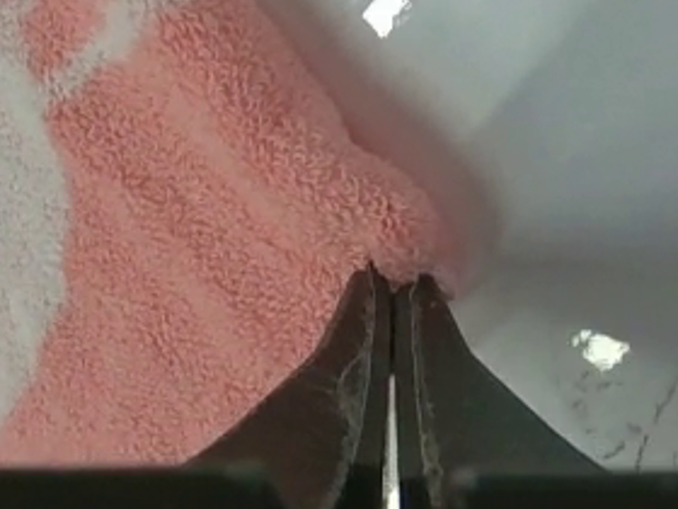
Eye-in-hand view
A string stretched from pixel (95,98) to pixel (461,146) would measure 7 cm.
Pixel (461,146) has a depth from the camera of 14 cm.
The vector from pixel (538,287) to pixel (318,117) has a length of 4 cm.
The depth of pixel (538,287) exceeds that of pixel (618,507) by 11 cm.
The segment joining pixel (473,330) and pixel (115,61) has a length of 8 cm.
